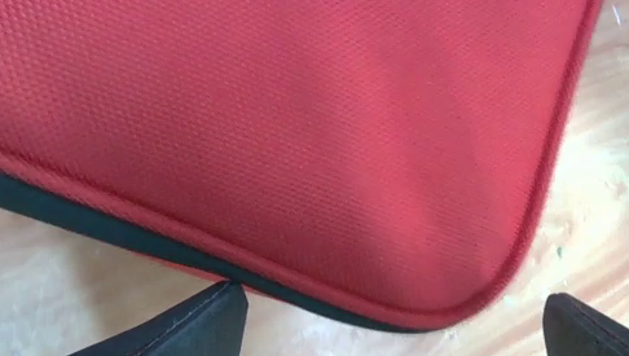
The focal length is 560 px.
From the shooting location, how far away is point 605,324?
105 mm

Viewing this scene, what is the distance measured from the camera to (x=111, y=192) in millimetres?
135

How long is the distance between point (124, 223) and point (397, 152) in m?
0.073

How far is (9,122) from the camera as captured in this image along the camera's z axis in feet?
0.423

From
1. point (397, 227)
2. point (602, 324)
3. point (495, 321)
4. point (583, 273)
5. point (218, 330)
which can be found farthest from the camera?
point (583, 273)

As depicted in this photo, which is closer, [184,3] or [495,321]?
[184,3]

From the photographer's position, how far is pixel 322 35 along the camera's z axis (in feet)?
0.506

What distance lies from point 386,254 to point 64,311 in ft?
0.438

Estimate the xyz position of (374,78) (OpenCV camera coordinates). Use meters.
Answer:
(0.017, -0.028, 0.158)

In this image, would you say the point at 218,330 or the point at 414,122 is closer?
the point at 218,330

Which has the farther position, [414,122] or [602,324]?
[414,122]

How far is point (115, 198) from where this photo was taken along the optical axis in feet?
0.443

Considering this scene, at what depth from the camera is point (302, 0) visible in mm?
153

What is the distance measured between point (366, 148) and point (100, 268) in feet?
0.415

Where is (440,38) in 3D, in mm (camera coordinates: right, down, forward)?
(38, -42, 167)

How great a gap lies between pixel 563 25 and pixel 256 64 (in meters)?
0.107

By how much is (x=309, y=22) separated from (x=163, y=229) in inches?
2.57

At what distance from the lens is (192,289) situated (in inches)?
9.24

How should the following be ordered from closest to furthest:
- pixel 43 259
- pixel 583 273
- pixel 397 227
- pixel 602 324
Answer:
pixel 602 324
pixel 397 227
pixel 43 259
pixel 583 273

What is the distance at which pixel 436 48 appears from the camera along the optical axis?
0.166 meters

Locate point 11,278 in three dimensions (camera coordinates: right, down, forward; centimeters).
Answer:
(-10.9, 3.7, 21.6)

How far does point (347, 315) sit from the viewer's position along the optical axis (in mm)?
155

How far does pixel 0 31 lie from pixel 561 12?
0.160 m
